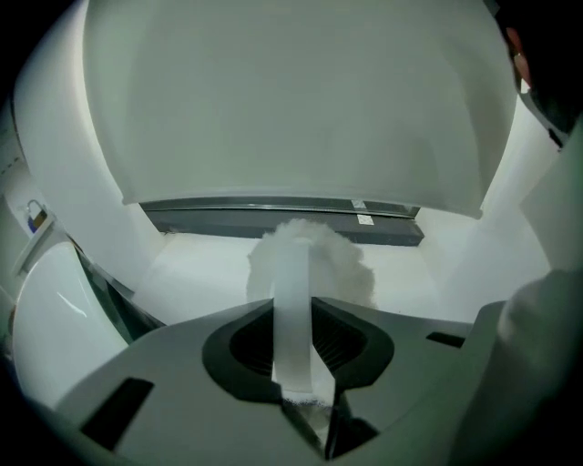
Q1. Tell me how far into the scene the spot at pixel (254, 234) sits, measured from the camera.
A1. Around 14.3 inches.

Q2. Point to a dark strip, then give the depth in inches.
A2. (283, 218), 14.2 inches

